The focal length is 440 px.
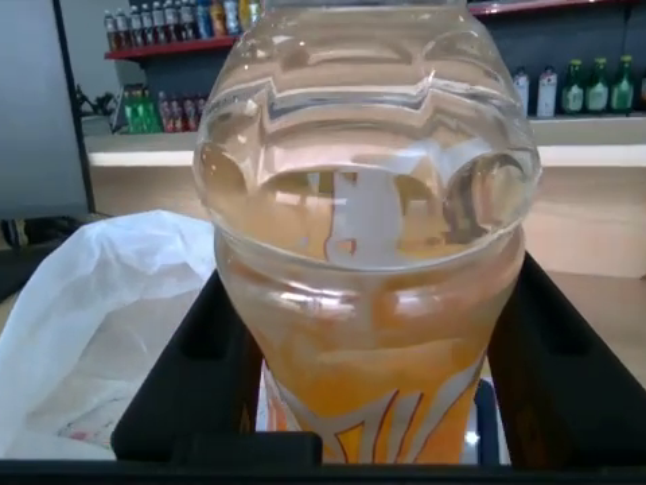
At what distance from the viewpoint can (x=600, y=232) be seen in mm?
494

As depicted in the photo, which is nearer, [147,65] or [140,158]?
[140,158]

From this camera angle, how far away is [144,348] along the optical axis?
1.552 ft

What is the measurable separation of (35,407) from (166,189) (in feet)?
1.328

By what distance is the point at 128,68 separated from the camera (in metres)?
2.198

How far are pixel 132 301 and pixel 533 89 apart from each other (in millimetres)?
1733

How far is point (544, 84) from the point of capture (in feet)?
5.307

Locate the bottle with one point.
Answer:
(368, 270)

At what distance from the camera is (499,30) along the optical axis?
1.677 meters

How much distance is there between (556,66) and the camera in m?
1.673

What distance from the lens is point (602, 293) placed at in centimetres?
47.6

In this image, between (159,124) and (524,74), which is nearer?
(524,74)

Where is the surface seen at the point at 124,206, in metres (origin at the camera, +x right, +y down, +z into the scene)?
(-0.338, -0.060, 0.761)

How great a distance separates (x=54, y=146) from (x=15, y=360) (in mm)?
339

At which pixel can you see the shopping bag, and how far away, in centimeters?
(70, 336), 43.9 centimeters

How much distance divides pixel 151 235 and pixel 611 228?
1.656 feet

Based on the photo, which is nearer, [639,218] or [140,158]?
[639,218]

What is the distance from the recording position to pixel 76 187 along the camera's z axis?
2.010ft

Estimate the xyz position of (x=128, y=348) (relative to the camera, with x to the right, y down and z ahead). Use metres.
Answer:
(-0.205, 0.112, 0.470)
